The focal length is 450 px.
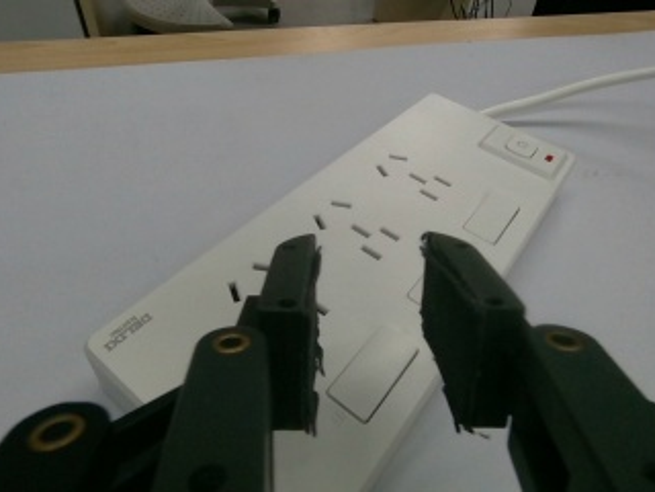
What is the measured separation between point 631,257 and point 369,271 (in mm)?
142

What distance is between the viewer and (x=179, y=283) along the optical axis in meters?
0.143

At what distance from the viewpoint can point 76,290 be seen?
16.6cm

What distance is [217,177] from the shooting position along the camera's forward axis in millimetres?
218

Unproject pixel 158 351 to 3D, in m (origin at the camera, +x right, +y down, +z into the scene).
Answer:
(-0.048, 0.030, 0.127)

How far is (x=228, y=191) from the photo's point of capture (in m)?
0.212

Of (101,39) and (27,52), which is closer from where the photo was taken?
(27,52)

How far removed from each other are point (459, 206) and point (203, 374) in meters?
0.146

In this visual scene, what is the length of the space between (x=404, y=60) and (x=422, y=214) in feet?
0.647

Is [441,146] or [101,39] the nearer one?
[441,146]

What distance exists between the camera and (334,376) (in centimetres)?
12.7

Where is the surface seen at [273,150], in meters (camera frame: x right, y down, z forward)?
(-0.029, -0.051, 0.238)

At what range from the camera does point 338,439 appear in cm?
11.5

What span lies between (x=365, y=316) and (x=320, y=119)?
0.513ft

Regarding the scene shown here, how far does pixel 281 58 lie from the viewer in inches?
12.36

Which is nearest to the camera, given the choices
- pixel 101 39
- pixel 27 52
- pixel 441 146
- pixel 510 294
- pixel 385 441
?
pixel 510 294

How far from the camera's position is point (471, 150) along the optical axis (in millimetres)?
214

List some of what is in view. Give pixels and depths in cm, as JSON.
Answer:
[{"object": "strip", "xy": [465, 173], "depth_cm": 20.1}]
